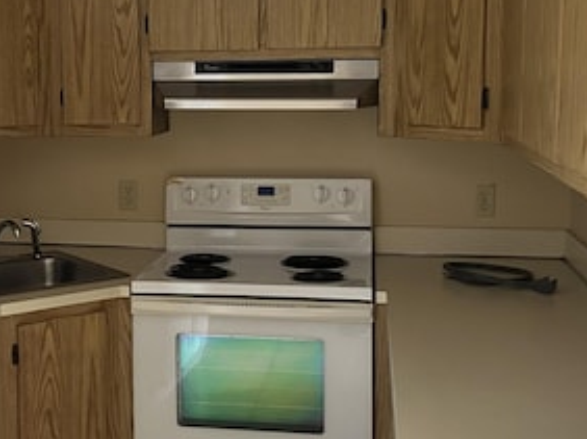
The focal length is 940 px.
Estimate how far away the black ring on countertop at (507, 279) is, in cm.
297.9
